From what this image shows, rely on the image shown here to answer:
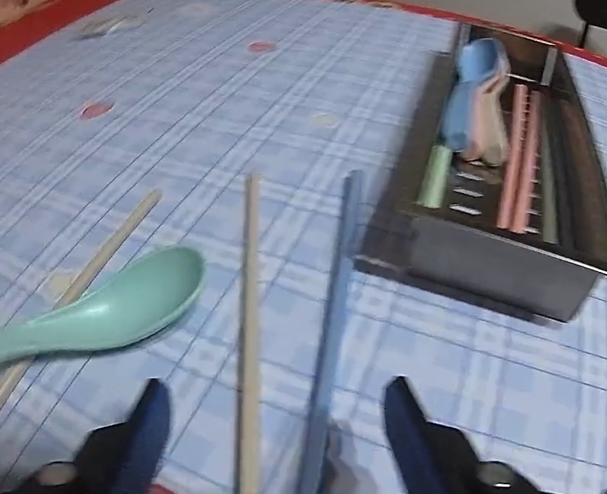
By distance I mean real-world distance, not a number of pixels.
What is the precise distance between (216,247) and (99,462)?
143mm

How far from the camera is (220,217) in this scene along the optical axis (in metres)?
0.225

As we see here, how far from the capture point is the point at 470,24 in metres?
0.347

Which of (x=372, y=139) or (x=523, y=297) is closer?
(x=523, y=297)

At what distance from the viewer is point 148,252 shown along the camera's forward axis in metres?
0.209

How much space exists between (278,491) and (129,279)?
0.336 feet

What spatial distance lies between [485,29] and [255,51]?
207 mm

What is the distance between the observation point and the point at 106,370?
163 mm

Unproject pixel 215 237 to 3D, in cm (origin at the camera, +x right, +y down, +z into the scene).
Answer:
(-4.2, -0.5, 21.6)

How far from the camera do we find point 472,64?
314mm

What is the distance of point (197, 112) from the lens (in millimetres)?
304

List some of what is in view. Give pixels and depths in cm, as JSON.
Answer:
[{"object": "blue chopstick", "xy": [328, 368], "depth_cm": 16.5}, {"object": "blue spoon", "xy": [471, 92], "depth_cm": 27.4}, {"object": "long metal utensil tray", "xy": [500, 249], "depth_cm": 16.7}, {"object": "beige chopstick", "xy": [249, 368], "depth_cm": 16.5}]

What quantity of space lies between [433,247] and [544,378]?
2.81 inches

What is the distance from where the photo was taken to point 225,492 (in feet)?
0.434

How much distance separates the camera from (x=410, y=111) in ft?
0.998

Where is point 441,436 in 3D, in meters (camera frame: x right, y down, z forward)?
(0.030, 0.039, 0.088)

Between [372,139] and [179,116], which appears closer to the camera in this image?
[372,139]

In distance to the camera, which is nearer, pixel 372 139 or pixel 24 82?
pixel 372 139
